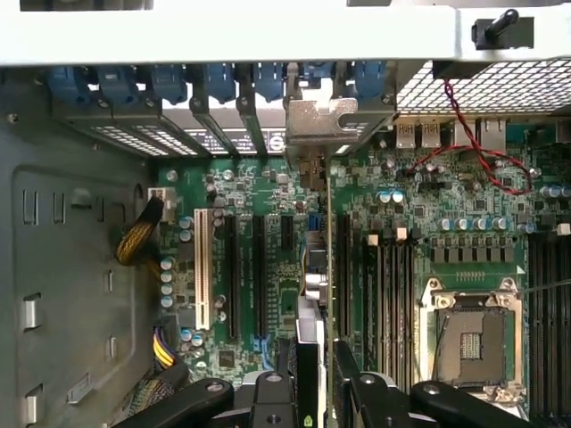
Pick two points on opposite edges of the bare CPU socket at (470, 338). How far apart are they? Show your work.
Real size ≈ 7.8 cm
Edge pixels: (420, 339), (523, 338)
Apparent size = √((523 - 420)² + (339 - 338)²) = 103 px
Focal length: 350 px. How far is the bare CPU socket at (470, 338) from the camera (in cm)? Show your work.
Depth = focal length · real size / apparent size = 350 · 7.8 / 103 = 26.5 cm
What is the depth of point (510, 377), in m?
0.260
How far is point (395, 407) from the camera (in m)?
0.083
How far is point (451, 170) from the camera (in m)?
0.260
